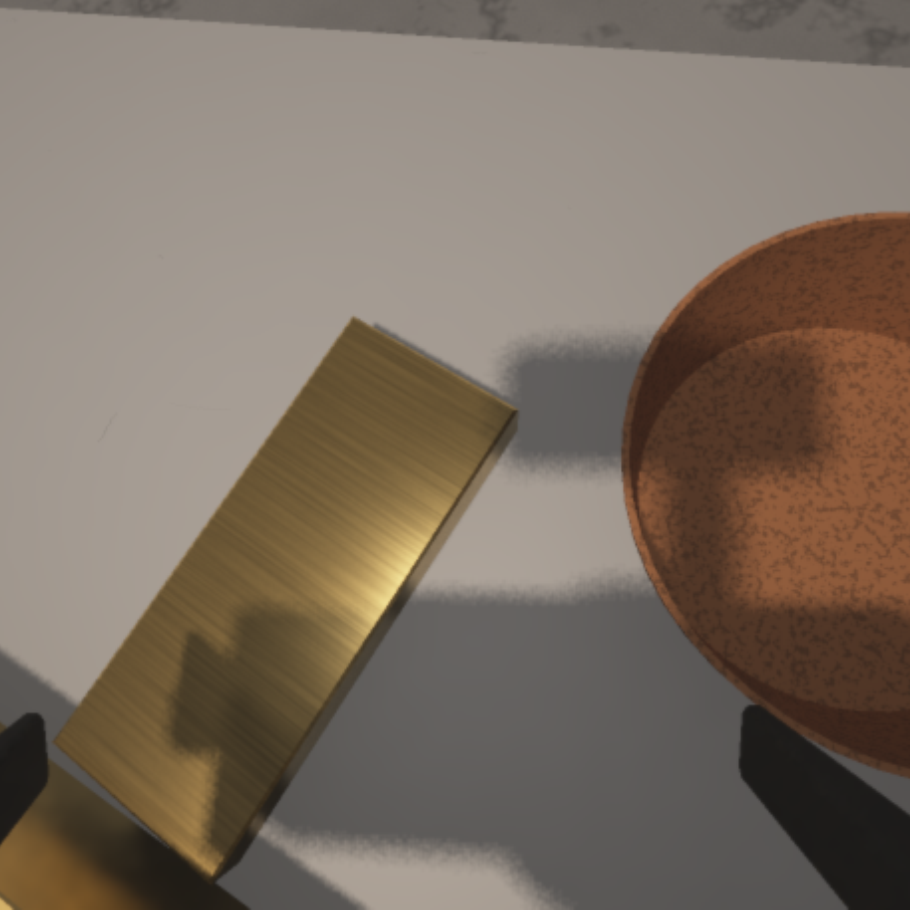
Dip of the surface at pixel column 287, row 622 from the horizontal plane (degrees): 0
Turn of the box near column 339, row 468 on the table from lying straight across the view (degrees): 57
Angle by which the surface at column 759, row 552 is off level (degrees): 0
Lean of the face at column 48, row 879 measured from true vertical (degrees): 0
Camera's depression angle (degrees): 75
